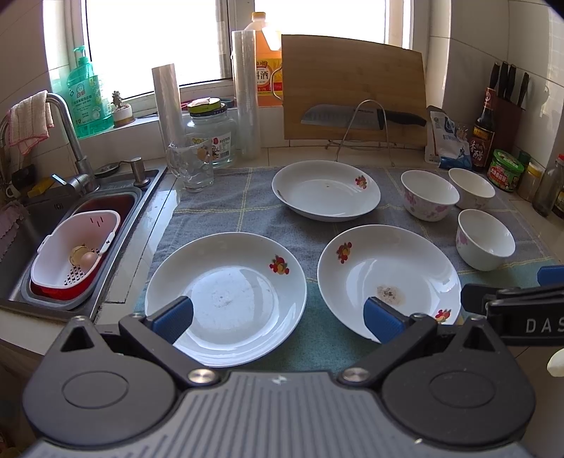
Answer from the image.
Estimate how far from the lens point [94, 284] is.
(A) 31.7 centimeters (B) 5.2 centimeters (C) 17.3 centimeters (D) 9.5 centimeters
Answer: A
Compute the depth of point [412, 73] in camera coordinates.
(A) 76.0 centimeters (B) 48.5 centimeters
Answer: B
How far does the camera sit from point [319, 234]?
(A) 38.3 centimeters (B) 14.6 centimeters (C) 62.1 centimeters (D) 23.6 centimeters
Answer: A
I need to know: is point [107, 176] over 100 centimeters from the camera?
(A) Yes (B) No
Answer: B
